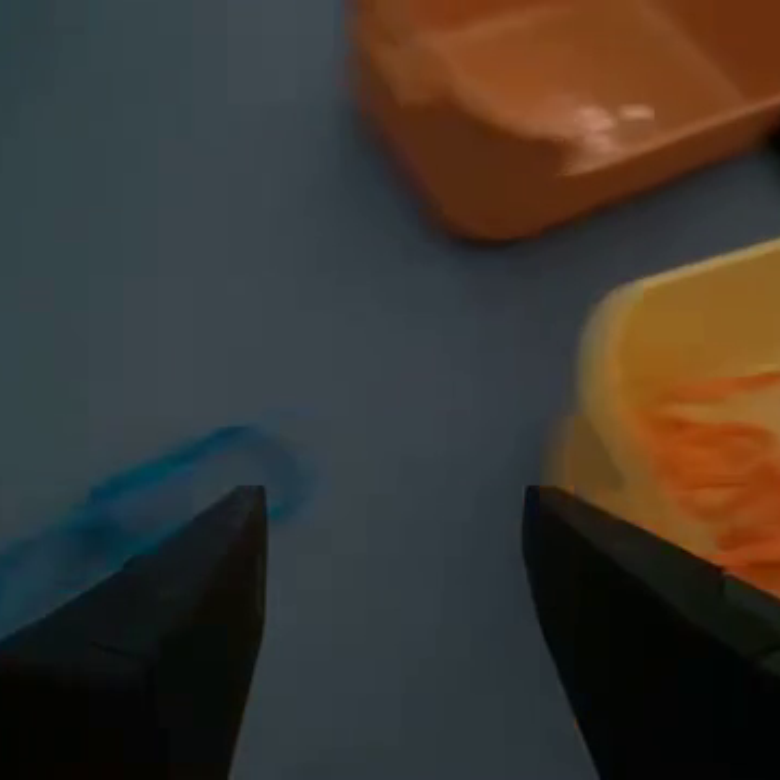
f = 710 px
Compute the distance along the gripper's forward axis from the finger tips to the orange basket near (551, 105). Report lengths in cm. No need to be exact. 26
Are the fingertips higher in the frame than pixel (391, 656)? yes
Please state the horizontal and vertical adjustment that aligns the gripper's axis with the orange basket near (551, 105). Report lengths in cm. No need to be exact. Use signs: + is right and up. [9, 7]
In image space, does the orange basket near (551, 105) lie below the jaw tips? no
